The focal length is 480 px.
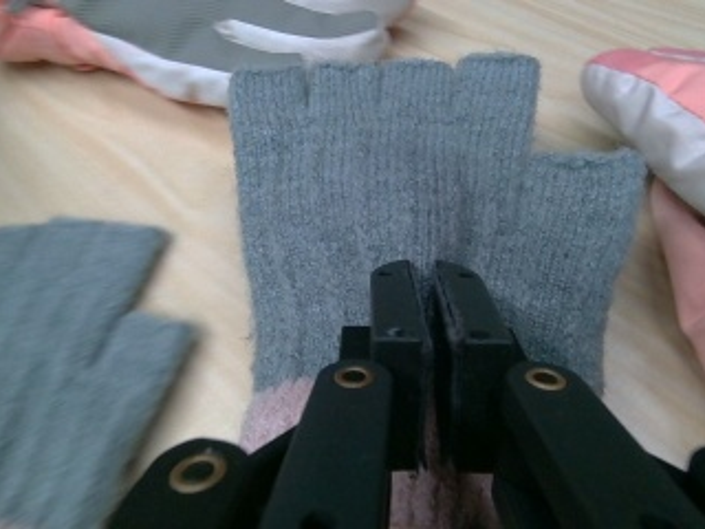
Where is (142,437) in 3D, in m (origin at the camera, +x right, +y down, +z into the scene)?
(-0.063, 0.052, 0.146)

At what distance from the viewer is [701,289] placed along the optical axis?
0.12 meters

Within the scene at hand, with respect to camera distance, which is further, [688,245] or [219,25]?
[219,25]

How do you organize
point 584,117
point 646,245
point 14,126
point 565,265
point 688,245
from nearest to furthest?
point 565,265 → point 688,245 → point 646,245 → point 584,117 → point 14,126

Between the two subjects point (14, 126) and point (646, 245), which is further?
point (14, 126)

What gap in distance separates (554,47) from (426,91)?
0.11 metres

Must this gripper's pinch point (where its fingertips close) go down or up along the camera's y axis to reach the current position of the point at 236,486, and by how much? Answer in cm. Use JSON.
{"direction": "down", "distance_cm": 1.8}

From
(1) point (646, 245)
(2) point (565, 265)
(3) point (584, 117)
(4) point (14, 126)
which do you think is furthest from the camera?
(4) point (14, 126)

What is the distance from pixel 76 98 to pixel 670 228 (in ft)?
0.83

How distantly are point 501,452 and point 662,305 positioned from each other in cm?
10.1

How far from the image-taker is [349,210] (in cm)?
11.7

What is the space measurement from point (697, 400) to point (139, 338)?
0.17 metres

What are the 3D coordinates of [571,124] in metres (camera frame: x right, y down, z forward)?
(0.084, -0.054, 0.180)

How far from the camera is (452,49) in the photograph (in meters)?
0.21

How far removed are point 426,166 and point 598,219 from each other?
1.66 inches

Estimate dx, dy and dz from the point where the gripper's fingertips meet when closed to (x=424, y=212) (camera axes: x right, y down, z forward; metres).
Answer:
(0.003, -0.019, 0.001)

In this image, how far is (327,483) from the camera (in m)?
0.05

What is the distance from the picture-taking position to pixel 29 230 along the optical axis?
185mm

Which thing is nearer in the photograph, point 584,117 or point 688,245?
point 688,245

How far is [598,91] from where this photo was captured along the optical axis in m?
0.14

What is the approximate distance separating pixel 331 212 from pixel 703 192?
0.09 meters

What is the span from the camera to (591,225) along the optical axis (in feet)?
0.36

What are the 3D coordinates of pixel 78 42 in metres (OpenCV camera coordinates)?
(-0.118, -0.096, 0.211)

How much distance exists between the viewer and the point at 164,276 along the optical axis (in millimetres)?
174

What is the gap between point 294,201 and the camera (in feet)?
0.40

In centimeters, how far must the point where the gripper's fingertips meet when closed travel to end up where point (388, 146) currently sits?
3.8

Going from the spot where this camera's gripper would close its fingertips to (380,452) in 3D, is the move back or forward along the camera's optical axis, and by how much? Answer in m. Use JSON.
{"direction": "back", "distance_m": 0.057}
